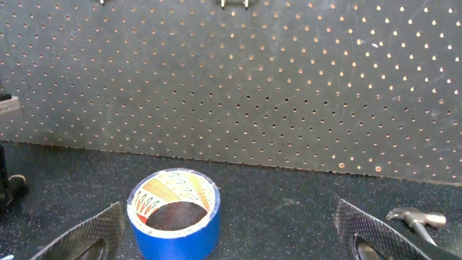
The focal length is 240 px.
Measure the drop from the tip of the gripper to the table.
15 cm.
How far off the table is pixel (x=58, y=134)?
2 cm.
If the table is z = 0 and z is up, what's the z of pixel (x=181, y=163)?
0 cm.
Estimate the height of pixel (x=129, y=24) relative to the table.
19 cm.
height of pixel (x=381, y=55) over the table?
16 cm.
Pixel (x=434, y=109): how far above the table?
10 cm.
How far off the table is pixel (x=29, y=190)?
0 cm.
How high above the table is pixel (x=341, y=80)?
13 cm.
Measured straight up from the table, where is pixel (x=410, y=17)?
20 cm.
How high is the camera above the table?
23 cm.
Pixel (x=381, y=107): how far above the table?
10 cm.
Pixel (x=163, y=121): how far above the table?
6 cm.
